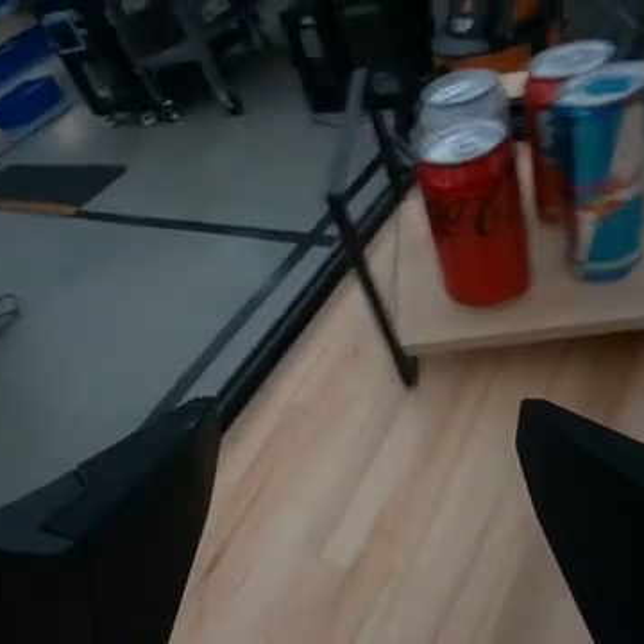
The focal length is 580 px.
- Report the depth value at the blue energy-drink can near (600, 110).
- Estimated at 333 millimeters.
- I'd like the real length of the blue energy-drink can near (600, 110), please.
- Estimated 138 millimeters.
